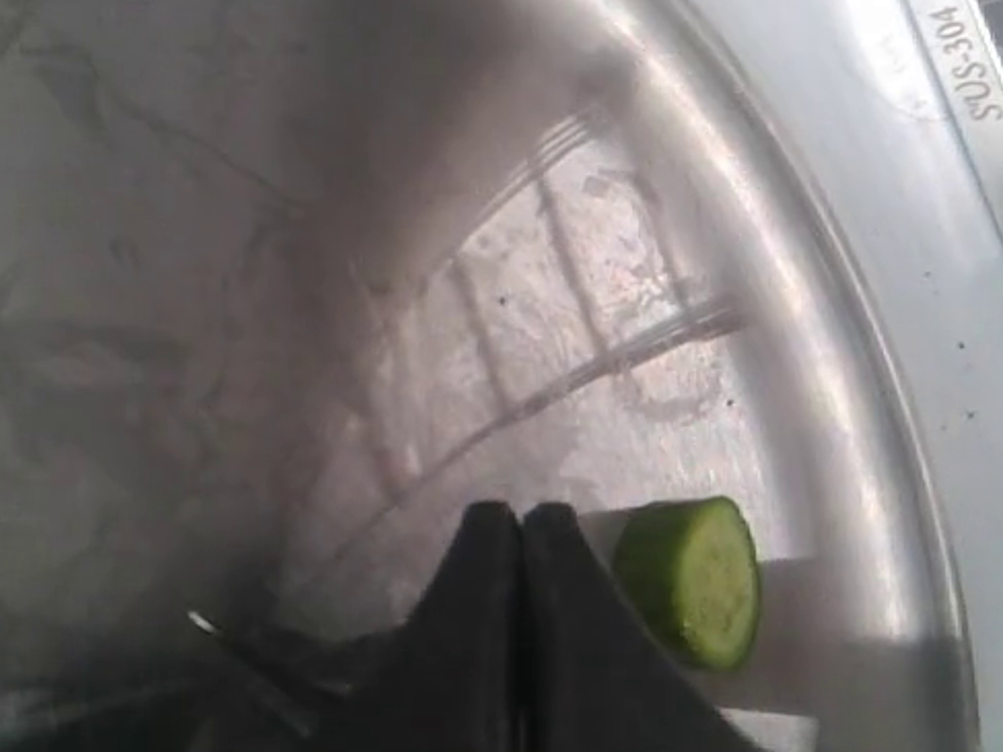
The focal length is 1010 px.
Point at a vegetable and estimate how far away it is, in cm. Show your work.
Pixel: (695, 577)
Opposite edges: (686, 501), (686, 664)
Size in the image = 664 - 501 = 163 px
True size ≈ 2.5 cm
Depth = focal length · true size / size in the image = 1010 · 2.5 / 163 = 15.5 cm
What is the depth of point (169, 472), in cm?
13.0
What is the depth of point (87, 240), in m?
0.13
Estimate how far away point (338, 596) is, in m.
0.14
